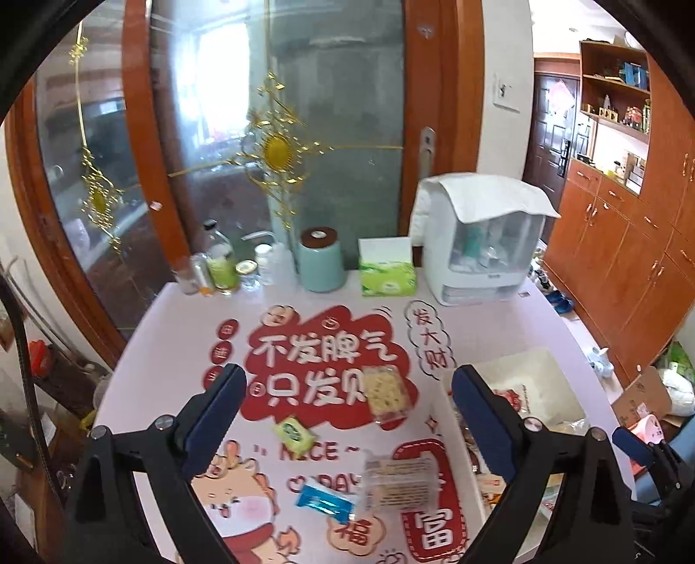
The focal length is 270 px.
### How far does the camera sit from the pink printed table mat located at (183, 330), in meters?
0.565

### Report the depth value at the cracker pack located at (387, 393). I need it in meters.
0.415

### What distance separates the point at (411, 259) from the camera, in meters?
0.628

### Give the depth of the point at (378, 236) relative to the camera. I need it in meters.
0.711

